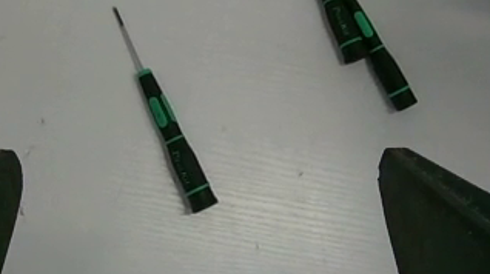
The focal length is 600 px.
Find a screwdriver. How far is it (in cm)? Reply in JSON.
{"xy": [184, 163], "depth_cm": 37.3}
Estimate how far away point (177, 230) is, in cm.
37.5
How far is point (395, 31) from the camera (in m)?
0.45
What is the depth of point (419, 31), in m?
0.46
